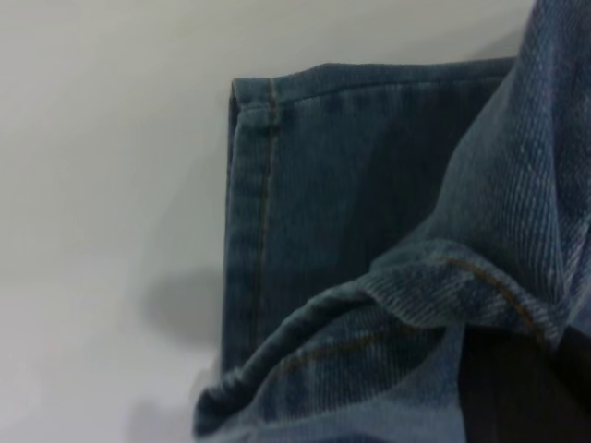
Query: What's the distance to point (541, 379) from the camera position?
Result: 0.097 meters
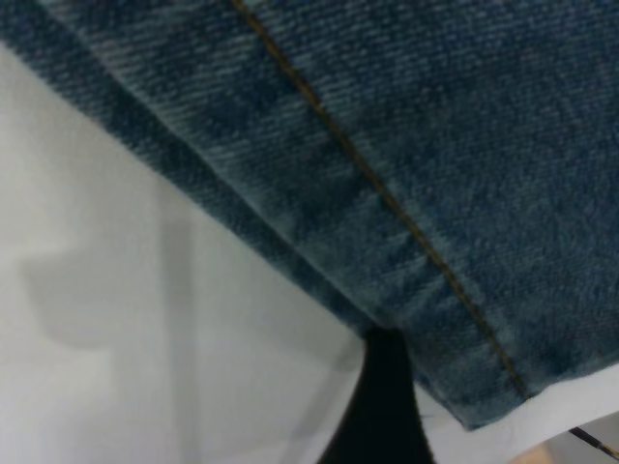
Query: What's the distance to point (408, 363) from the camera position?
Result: 0.110 meters
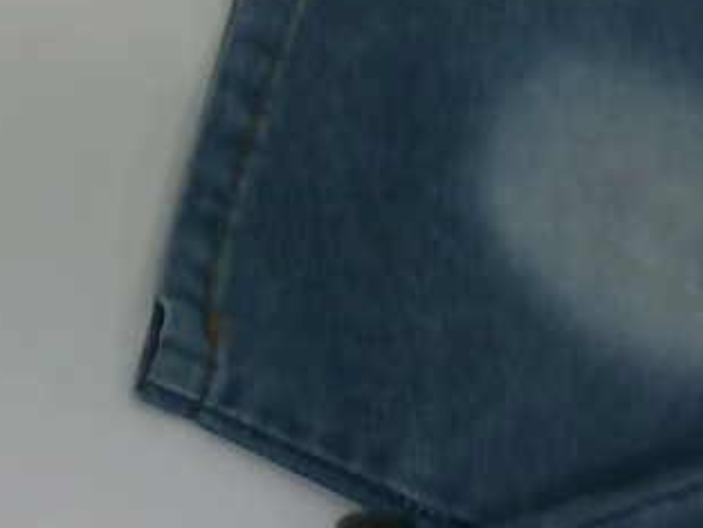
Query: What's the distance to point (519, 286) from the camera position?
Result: 0.404 meters
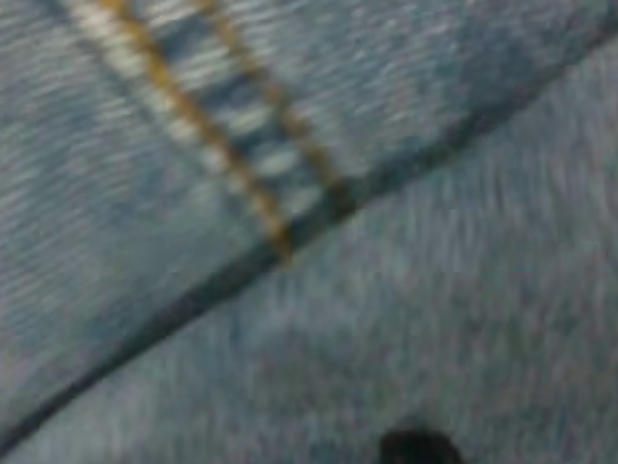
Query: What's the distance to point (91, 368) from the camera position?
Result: 0.140 meters
